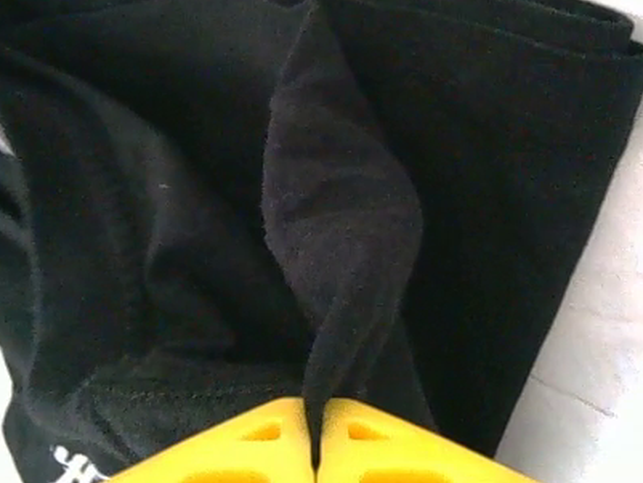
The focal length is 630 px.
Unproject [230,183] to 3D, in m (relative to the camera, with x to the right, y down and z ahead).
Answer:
(-0.027, -0.017, 0.187)

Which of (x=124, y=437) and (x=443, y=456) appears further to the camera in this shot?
(x=124, y=437)

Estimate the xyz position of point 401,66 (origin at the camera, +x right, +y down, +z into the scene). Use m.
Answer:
(0.020, -0.044, 0.157)

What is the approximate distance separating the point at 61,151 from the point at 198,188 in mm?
40

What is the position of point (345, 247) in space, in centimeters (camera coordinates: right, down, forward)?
(0.4, 0.1, 11.6)

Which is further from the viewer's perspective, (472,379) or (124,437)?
(472,379)

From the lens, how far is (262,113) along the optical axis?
17.7cm

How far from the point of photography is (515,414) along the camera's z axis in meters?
0.169

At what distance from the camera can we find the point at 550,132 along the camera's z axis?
14.2 cm

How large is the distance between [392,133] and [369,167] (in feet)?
0.102

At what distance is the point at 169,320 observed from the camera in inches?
6.40

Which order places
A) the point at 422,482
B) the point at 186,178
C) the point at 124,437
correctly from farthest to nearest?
1. the point at 186,178
2. the point at 124,437
3. the point at 422,482

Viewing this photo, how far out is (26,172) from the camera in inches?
6.54

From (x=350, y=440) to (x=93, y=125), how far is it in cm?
13.3

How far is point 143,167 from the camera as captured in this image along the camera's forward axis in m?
0.174

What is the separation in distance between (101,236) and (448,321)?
9.6cm

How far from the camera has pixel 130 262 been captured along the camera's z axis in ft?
0.555

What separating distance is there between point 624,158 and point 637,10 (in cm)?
3.1

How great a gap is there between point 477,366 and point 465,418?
1.6 cm

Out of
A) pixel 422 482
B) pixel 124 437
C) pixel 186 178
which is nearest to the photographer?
pixel 422 482

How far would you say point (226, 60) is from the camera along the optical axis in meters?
0.176

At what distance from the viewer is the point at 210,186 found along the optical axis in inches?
7.50

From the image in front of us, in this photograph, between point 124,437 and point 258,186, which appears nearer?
point 124,437
